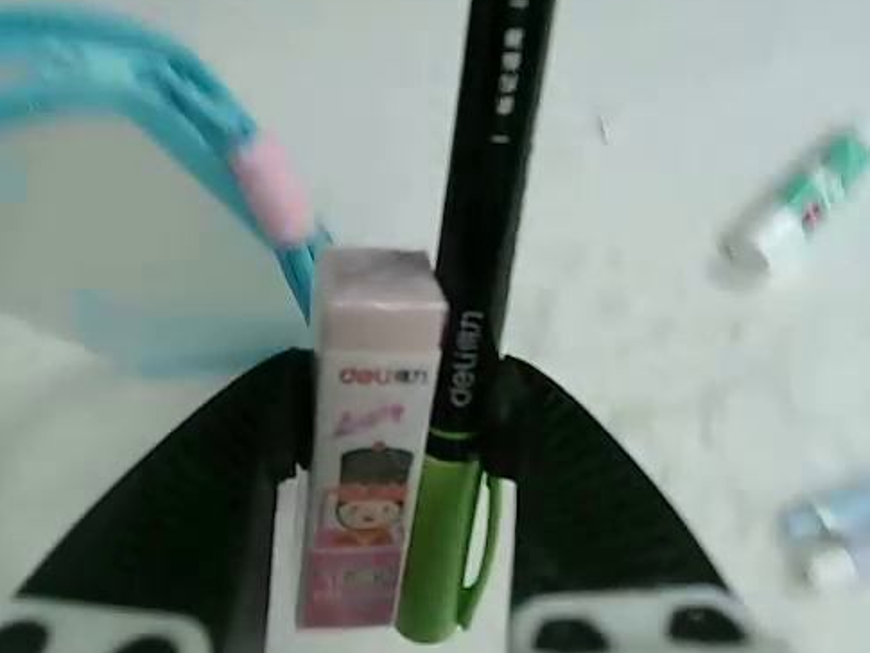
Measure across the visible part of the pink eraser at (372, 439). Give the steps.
True size ≈ 1.7 cm
Opposite edges: (314, 436), (423, 443)
Size in pixels = √((423 − 314)² + (443 − 436)²) = 109 px
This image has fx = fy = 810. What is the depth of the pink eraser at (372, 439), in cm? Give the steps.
Distance = focal length × true size / size in pixels = 810 × 1.7 / 109 = 12.6 cm
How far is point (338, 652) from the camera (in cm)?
29.9
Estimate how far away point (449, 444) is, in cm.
13.5
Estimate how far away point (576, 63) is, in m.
0.45
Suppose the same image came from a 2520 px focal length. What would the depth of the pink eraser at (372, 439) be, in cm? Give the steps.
Distance = focal length × true size / size in pixels = 2520 × 1.7 / 109 = 39.3 cm
